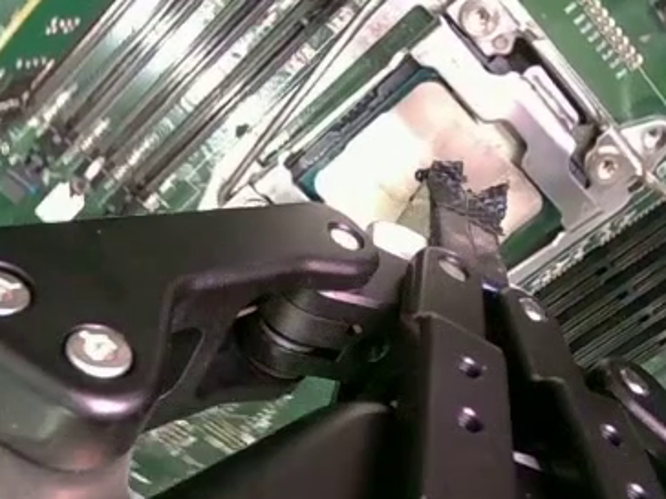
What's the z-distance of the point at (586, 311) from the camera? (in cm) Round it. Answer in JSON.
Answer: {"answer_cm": 19}
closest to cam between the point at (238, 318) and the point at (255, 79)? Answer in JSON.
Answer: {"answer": "point at (238, 318)"}
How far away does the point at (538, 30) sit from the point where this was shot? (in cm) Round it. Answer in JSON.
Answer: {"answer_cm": 15}
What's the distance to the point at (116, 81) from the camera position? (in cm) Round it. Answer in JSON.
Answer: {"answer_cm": 17}
